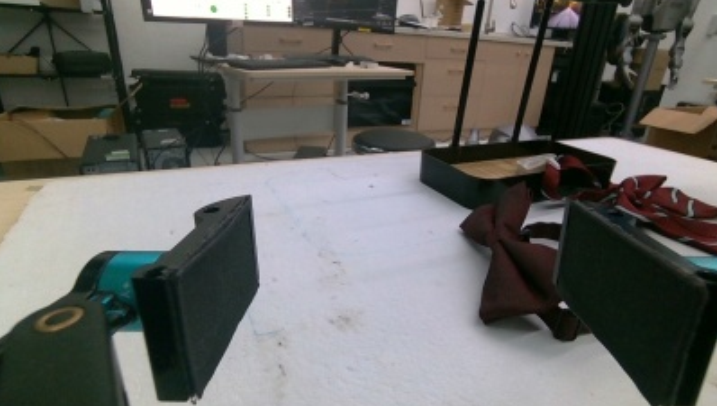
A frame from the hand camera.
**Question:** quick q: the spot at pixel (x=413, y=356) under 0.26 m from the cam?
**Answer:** Yes.

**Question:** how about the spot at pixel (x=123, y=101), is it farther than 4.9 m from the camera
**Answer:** No.

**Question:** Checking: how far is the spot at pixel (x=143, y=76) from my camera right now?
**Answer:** Approximately 2.3 m.

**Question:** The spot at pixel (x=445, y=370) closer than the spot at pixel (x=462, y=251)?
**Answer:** Yes.

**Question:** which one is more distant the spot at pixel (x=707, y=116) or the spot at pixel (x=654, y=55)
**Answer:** The spot at pixel (x=654, y=55) is the farther one.

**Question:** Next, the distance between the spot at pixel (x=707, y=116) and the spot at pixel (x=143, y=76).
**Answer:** roughly 3.0 m

